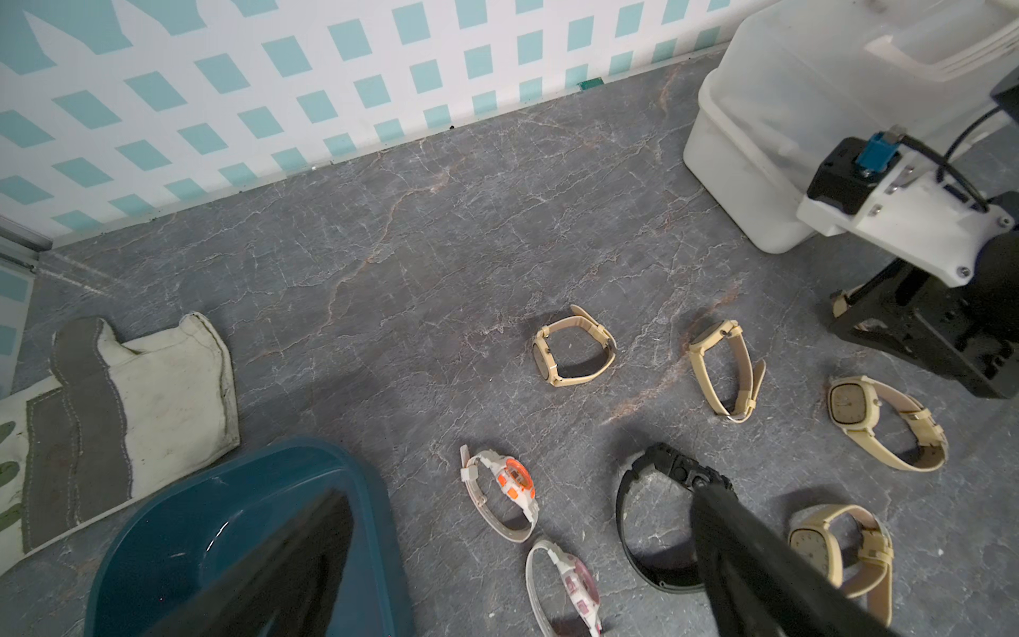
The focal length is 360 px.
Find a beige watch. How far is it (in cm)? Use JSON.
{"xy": [581, 319], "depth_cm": 30.2}
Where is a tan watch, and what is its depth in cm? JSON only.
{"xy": [727, 330], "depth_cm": 27.4}
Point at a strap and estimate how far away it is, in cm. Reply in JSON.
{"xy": [490, 458], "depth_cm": 26.0}
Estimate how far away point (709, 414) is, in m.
0.28
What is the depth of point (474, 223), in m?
0.36
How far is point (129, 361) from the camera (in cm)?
31.3
